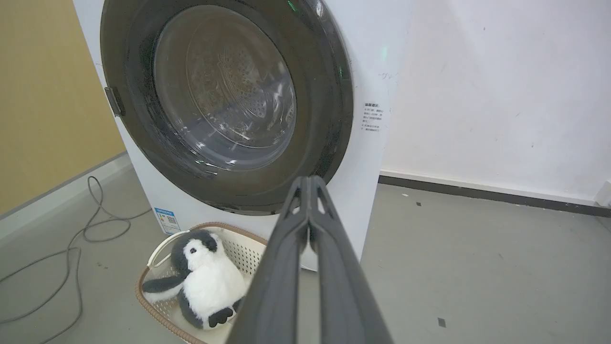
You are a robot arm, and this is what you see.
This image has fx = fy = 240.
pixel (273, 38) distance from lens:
0.36 m.
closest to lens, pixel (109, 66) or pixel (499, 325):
Pixel (109, 66).
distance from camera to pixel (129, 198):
0.94 m.
